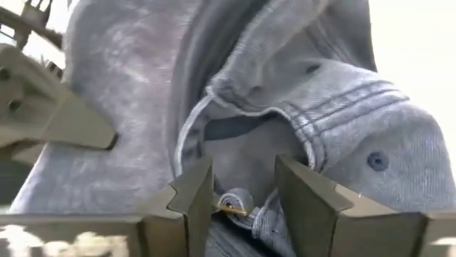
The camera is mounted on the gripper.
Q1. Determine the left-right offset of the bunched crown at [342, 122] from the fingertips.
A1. It's 0.039 m to the right.

